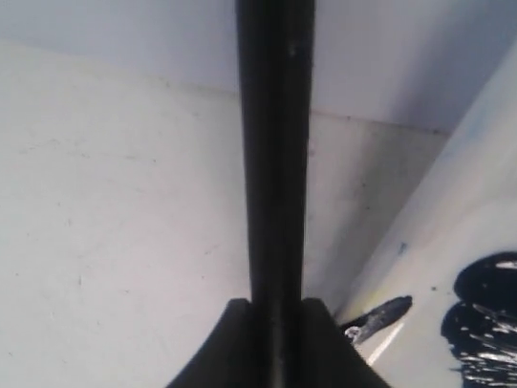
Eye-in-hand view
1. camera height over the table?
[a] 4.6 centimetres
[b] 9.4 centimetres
b
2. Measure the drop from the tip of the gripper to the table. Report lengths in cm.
1.6 centimetres
